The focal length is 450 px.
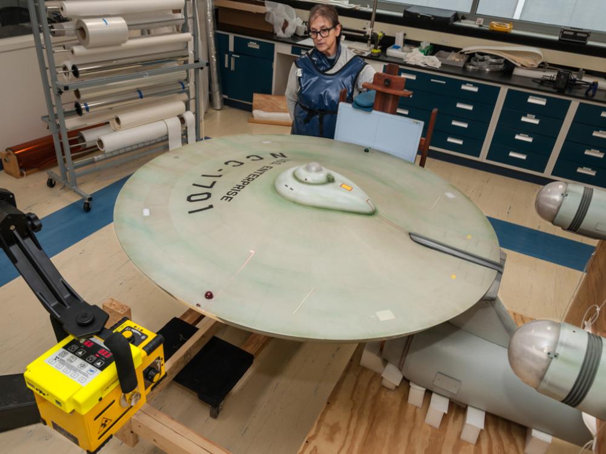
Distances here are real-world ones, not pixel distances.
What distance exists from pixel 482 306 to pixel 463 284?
7.7 inches

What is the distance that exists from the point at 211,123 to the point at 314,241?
376cm

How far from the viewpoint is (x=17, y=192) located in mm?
3279

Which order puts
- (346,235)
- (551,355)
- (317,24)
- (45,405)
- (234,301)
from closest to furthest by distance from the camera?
1. (551,355)
2. (45,405)
3. (234,301)
4. (346,235)
5. (317,24)

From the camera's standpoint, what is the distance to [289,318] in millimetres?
1267

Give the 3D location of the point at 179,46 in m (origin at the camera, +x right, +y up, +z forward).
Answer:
(-0.99, 1.44, 3.60)

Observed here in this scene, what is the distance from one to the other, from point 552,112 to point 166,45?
3300 mm

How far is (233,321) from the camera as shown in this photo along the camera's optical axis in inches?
49.1

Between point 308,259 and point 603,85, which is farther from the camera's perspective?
point 603,85

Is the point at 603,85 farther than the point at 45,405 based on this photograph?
Yes

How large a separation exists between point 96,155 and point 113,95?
0.74 metres

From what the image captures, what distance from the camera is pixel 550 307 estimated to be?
2.68 meters

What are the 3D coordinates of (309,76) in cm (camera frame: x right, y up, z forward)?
(4, 93, 278)

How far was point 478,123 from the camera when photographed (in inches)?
168

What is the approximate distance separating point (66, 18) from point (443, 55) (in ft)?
11.3

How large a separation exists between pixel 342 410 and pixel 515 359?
818 millimetres

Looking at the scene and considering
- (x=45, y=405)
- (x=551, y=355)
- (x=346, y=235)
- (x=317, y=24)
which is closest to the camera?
(x=551, y=355)

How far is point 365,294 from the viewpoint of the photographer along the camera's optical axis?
1.37 meters

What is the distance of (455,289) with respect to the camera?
1436 millimetres

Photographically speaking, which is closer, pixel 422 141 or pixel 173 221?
pixel 173 221

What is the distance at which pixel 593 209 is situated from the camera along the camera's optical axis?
4.49 feet

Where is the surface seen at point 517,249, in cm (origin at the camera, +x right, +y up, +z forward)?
(156, -16, 326)

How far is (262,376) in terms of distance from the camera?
2.03 meters
